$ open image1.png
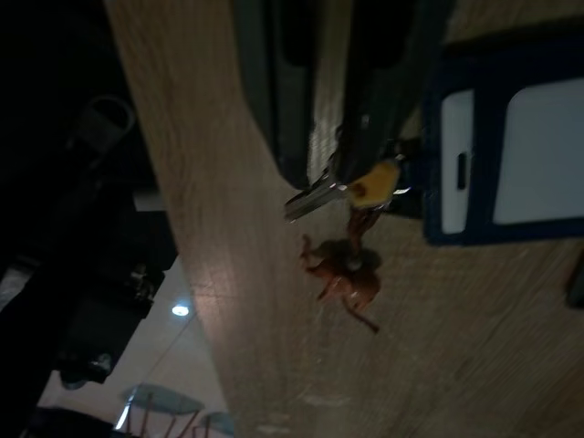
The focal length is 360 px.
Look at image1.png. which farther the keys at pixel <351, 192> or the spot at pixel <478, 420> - the spot at pixel <478, 420>
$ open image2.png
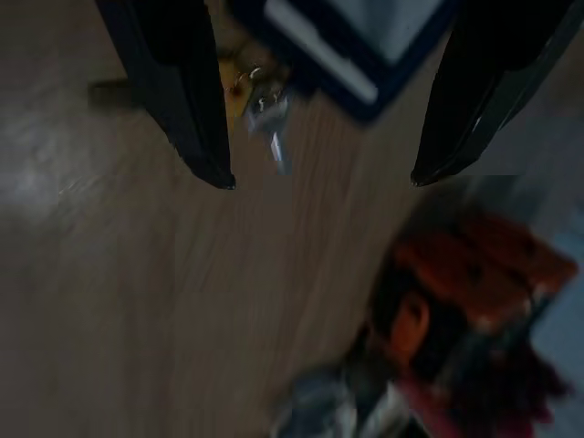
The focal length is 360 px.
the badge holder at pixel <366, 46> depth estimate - 149 mm
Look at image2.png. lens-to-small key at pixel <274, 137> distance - 156 mm
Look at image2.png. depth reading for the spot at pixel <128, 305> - 170 mm
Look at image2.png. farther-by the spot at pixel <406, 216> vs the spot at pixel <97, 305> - 91 mm
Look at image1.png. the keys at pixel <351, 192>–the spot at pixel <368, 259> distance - 48 mm
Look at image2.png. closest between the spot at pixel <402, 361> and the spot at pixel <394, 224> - the spot at pixel <394, 224>
